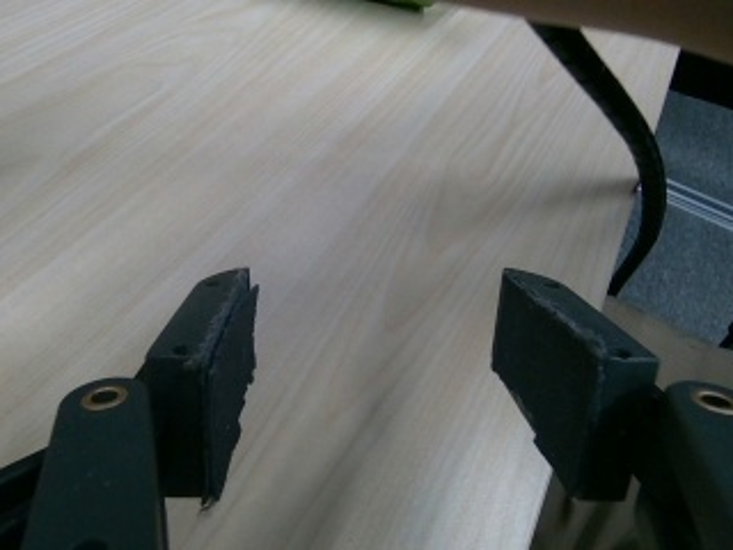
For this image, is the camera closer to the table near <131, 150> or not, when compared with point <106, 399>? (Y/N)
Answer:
N.
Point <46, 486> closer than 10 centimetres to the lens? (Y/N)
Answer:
Y.
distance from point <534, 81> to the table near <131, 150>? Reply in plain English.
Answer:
Straight-line distance, point <534, 81> to the table near <131, 150>: 225 millimetres.
